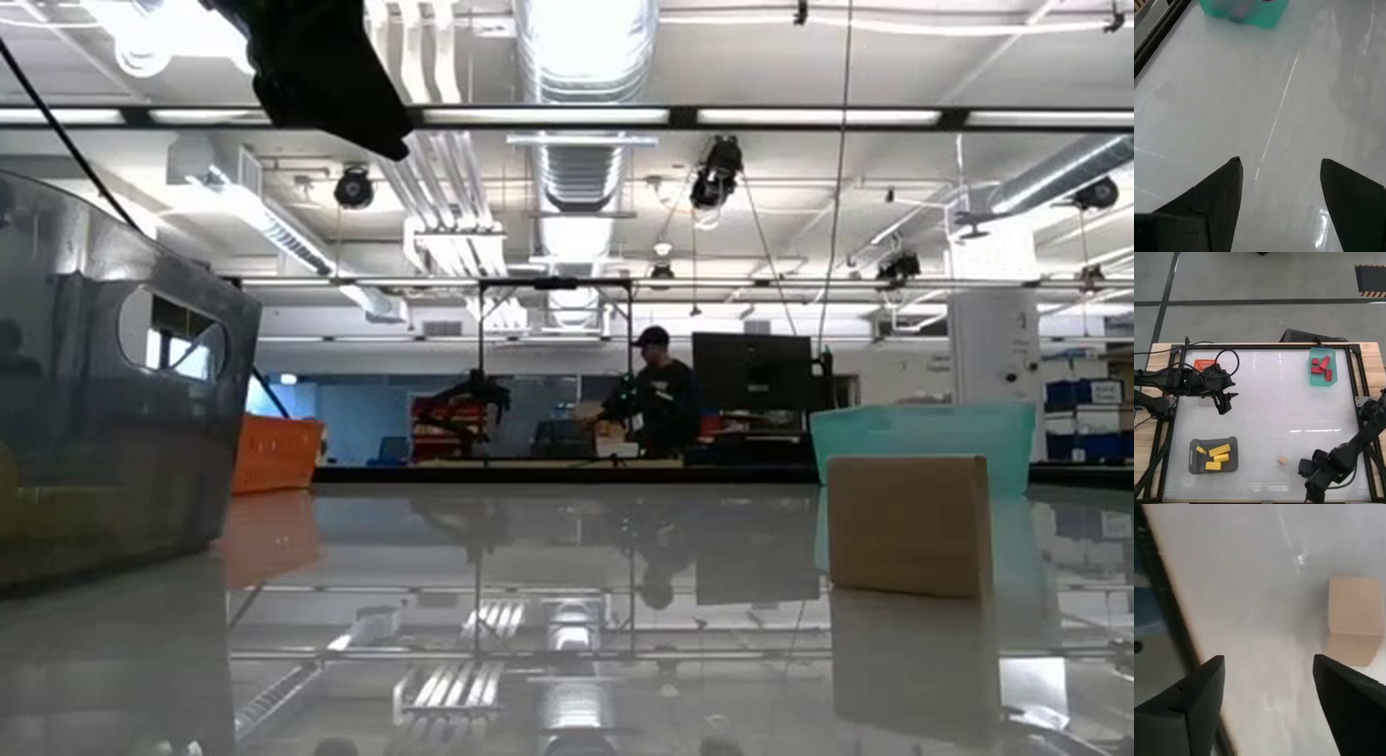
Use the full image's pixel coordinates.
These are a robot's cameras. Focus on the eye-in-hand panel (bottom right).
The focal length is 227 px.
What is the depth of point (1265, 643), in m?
0.178
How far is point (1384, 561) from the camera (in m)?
0.142
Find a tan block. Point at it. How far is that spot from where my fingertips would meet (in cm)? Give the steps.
Where the fingertips would meet: pixel (1275, 666), depth ≈ 10.9 cm
Tan block: pixel (1354, 617), depth ≈ 13.3 cm
Forward = object depth - fingertip depth = 13.3 - 10.9 = 2.4 cm
Right of the fingertips ≈ 4.9 cm
Down from the fingertips ≈ -2.5 cm
Total distance = sqrt(forward^2 + right^2 + down^2) = sqrt(2.4^2 + 4.9^2 + (-2.5)^2) = 6.0 cm
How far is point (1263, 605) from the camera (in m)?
0.172
